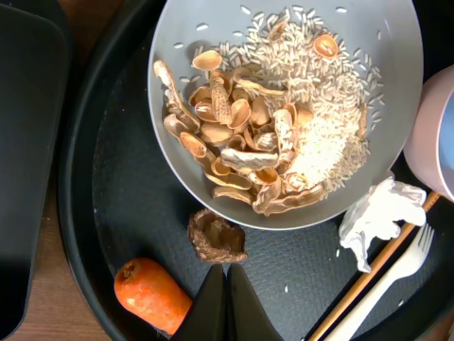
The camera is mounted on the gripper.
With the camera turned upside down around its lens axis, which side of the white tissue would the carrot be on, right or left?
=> Right
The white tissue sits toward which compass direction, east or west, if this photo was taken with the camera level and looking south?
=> West
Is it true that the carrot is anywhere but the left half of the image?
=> No
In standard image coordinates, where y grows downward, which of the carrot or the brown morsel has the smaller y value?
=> The brown morsel
